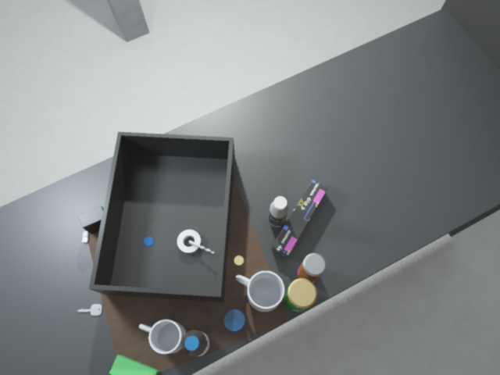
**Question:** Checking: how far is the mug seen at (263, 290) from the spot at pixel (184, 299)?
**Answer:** 19.9 cm

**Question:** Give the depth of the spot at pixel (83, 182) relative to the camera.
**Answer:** 120.2 cm

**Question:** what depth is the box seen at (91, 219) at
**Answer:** 109.1 cm

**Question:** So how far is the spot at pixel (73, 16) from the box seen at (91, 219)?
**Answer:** 182.0 cm

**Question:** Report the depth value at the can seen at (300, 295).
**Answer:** 97.5 cm

